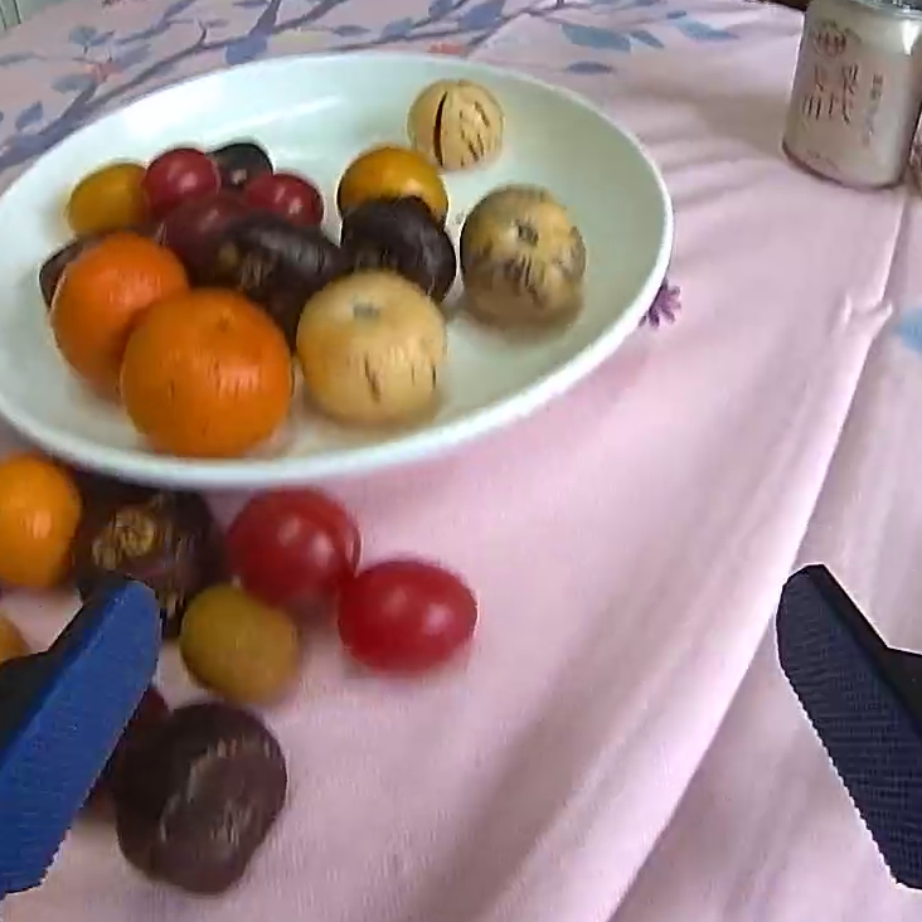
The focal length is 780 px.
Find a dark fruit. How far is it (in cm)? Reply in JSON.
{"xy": [392, 236], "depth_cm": 22.9}
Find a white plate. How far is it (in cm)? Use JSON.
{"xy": [315, 111], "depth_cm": 35.0}
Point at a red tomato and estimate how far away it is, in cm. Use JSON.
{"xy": [406, 616], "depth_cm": 16.0}
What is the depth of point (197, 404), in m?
0.181
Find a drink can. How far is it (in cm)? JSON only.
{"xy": [868, 32], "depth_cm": 28.0}
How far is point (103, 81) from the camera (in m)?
0.440
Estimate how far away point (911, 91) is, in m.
0.290
